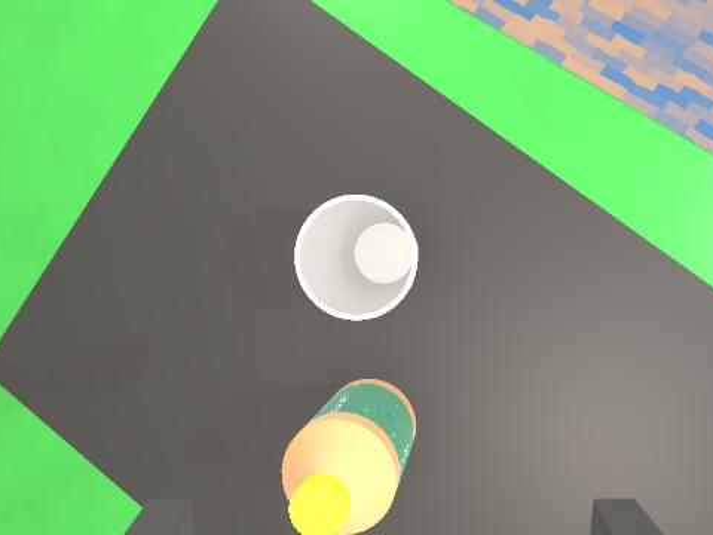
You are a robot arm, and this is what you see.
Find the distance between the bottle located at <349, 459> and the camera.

about 34.4 cm

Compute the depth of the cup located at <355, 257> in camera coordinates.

about 46.1 cm

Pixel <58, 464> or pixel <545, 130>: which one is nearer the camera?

pixel <545, 130>

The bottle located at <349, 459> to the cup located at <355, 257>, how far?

about 16.4 cm

